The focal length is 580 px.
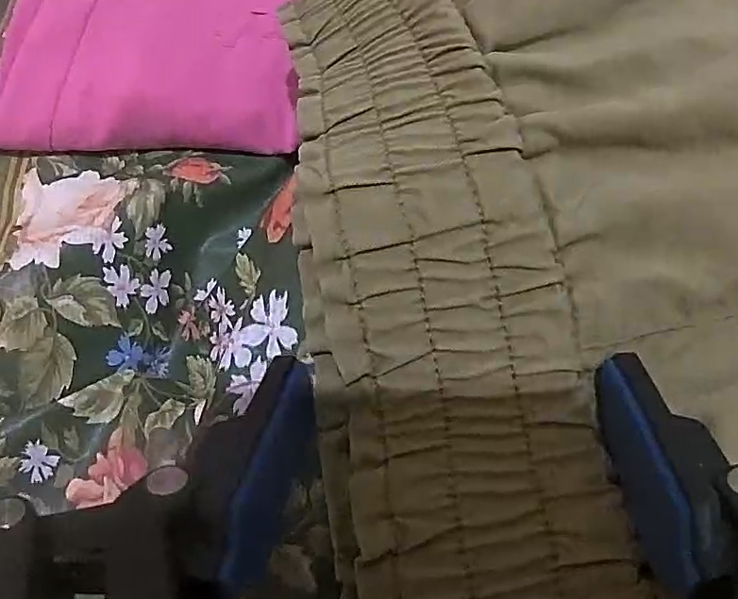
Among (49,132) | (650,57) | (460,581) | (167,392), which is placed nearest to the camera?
(460,581)

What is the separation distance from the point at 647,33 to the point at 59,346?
0.210 metres

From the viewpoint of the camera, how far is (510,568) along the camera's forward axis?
9.1 centimetres

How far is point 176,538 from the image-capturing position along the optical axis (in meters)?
0.072

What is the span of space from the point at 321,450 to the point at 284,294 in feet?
0.121

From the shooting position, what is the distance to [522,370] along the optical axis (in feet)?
0.346

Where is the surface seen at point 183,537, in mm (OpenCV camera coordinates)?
(-26, 33, 73)

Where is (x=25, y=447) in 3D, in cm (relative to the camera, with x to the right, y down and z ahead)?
(-12.1, 5.5, 17.3)

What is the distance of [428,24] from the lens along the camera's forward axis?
13.9cm

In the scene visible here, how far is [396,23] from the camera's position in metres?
0.146

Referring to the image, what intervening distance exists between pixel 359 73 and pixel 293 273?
5.6cm

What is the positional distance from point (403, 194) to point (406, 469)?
0.057 meters

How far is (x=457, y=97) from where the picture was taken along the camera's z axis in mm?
128

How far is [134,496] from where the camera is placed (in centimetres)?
7.8

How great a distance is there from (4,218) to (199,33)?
11.5cm

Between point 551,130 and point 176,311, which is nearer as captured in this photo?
point 551,130

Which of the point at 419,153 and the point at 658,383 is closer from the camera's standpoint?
the point at 658,383

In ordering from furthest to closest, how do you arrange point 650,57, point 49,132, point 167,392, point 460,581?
point 49,132 > point 167,392 > point 650,57 > point 460,581

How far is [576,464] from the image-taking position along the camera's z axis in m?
0.095

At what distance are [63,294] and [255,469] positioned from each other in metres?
0.144

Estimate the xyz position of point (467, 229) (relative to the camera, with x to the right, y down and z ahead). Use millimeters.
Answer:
(20, -14, 117)

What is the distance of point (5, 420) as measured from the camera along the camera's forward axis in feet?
0.569
